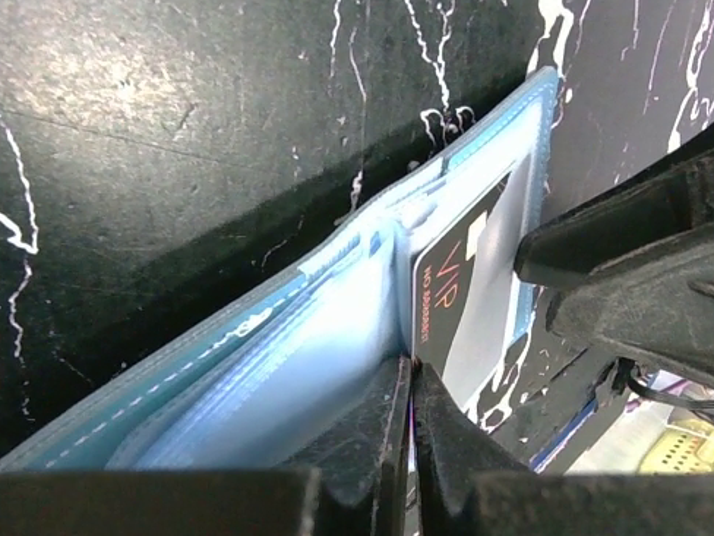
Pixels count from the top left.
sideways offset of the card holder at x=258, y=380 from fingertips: left 2.8 cm
